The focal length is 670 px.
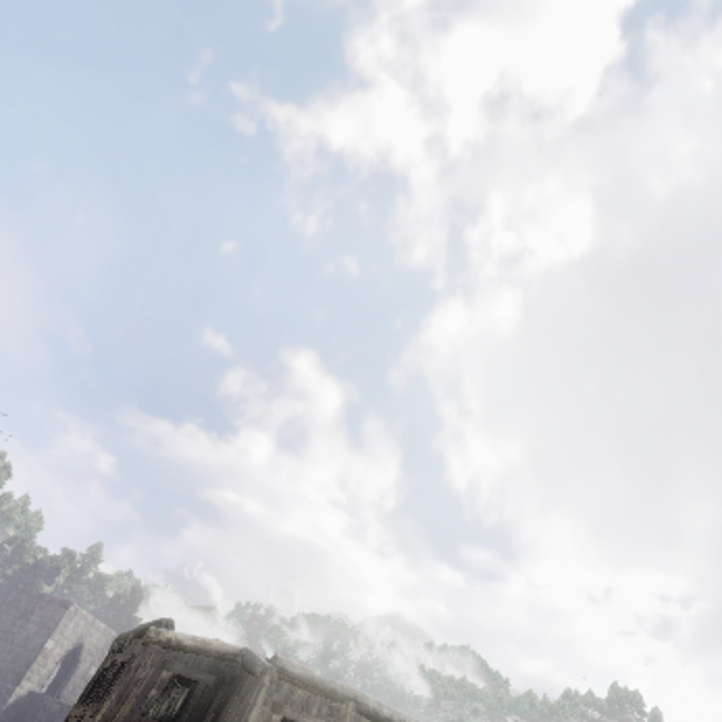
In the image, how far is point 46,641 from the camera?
43793 millimetres

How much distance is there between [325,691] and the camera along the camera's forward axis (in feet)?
56.6

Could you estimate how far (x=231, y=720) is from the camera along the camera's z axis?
16759 millimetres

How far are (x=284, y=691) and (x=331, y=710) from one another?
1249 mm

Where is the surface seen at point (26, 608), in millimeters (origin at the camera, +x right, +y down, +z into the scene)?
(-18899, 14209, 45512)

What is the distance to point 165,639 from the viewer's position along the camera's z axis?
18345 mm

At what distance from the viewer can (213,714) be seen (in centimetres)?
1803

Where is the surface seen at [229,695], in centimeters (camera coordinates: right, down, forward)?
(-284, 801, 1806)

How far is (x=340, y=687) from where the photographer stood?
1743cm

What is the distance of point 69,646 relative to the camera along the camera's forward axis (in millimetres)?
45698

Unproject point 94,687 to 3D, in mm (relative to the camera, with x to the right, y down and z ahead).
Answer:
(-6853, 8746, 20945)

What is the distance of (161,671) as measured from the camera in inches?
715

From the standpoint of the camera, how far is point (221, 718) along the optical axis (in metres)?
17.4
